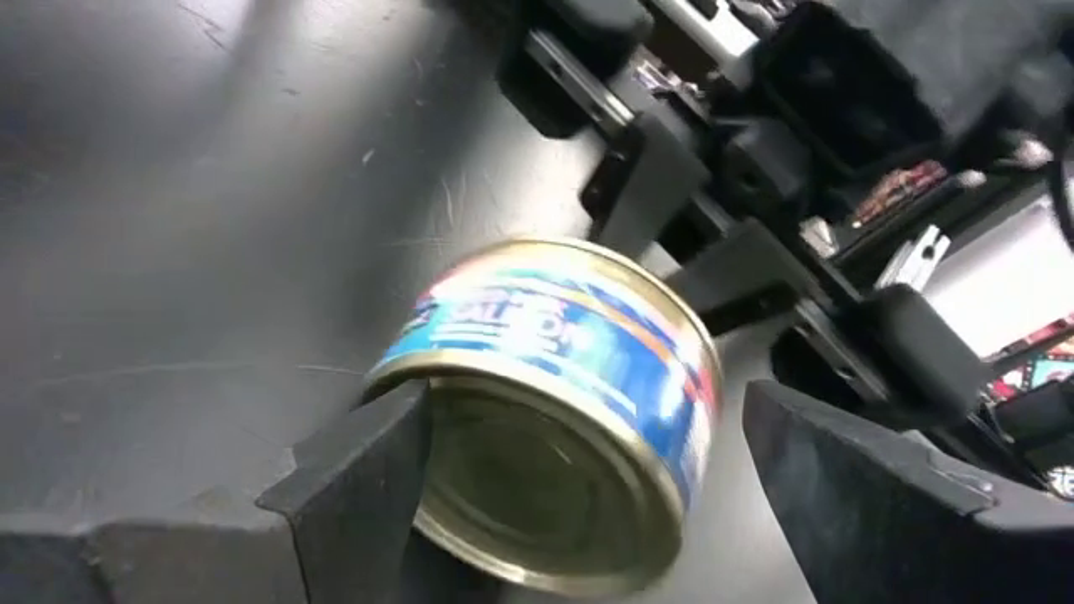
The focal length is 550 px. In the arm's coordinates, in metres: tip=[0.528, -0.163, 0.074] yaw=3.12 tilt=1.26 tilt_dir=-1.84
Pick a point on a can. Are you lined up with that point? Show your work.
Can: at (561, 351)
Going straight down, the gripper lands at: (516, 459)
Error right in the image ≈ -0.013 m (as if seen from straight overhead; perspective puts the point's pixel right of the landing spot)
Error up in the image ≈ 0.003 m
Image right, in the arm's axes = (cos(yaw), sin(yaw)) = (cos(3.12), sin(3.12)) = (-1.000, 0.022)
Image up, in the arm's axes = (-sin(yaw), cos(yaw)) = (-0.022, -1.000)
Move = error right * image right + error up * image up = -0.013 * (-1.000, 0.022) + 0.003 * (-0.022, -1.000) = (0.013, -0.003) m
New position = tip + move = (0.528, -0.163) + (0.013, -0.003) = (0.541, -0.166) m
Length of the move = sqrt(0.013^2 + (-0.003)^2) = 0.013 m
Lined up (within 0.02 m)? 0.013 < 0.02, so yes
